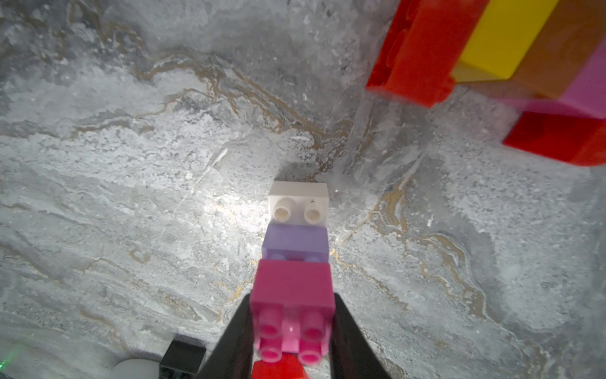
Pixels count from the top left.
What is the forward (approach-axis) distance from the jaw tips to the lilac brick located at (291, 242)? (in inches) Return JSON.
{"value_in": 0.7}
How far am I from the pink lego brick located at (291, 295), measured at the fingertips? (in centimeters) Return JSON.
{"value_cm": 1.9}
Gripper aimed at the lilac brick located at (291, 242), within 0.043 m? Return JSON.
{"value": true}
